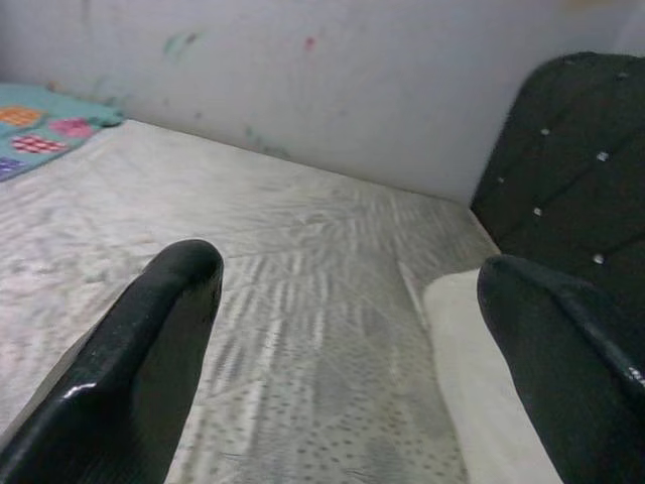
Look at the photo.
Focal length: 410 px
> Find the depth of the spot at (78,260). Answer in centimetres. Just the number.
67.8
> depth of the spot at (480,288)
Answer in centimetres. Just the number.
10.3
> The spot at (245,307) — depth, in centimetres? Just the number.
68.3
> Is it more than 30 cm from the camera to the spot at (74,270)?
Yes
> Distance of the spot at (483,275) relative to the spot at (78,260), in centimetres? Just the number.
73.5
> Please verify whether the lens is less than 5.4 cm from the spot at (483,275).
No
